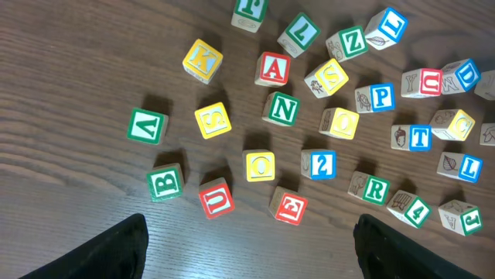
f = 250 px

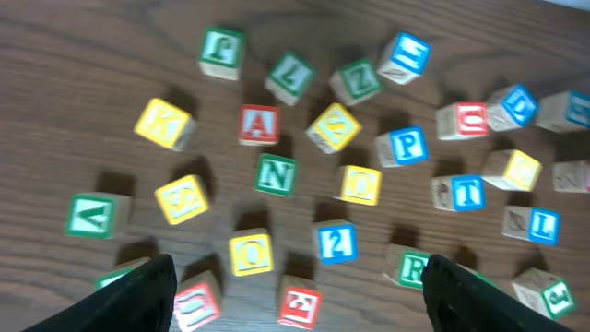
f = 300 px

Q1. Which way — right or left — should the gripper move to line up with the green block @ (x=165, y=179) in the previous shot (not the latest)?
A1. Left

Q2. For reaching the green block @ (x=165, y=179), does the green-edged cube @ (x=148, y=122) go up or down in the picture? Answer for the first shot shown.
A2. Down

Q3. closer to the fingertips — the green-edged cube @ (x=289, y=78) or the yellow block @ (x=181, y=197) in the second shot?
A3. The yellow block

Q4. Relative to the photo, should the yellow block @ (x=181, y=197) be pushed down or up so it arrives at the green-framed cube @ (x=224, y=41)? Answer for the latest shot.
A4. Up

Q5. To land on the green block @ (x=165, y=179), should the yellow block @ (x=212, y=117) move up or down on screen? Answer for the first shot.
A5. Down

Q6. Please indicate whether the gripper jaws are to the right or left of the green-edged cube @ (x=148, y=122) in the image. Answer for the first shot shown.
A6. Right

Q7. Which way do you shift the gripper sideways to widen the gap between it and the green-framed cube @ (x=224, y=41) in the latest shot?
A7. Right

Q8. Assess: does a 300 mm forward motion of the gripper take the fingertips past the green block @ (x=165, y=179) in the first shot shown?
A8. Yep

